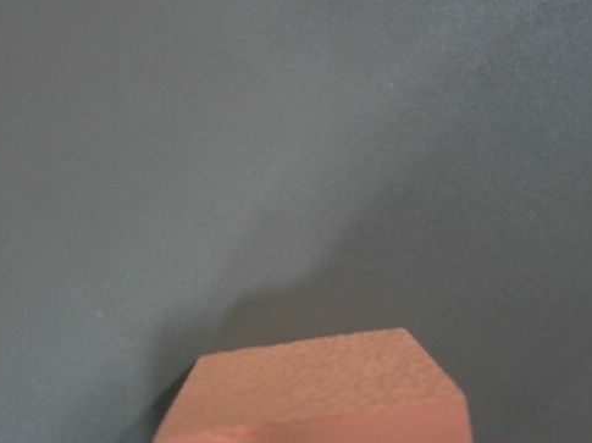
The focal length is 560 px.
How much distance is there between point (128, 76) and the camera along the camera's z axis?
167mm

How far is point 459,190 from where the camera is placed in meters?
0.168

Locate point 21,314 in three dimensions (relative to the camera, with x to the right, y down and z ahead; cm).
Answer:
(-8.3, 2.8, 16.8)

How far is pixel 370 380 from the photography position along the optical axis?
0.409 ft

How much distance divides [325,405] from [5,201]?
0.381ft

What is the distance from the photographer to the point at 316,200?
16.8 cm

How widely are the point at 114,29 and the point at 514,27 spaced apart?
0.119m

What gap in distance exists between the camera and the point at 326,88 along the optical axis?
16.7cm

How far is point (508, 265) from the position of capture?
0.169 meters

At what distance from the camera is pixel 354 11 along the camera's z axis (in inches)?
6.56

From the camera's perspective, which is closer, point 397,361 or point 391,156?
point 397,361

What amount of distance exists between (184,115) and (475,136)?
8.7 cm

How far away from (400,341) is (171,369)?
0.069 m

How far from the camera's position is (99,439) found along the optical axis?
0.169 metres

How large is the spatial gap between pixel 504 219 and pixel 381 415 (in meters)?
0.085

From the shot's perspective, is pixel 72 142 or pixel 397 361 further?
pixel 72 142

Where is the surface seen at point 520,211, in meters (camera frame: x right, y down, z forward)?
(0.066, -0.003, 0.169)

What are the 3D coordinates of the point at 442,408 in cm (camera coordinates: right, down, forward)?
(2.8, 3.5, 10.8)

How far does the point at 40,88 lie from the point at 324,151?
0.087 metres

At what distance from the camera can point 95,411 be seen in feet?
0.555
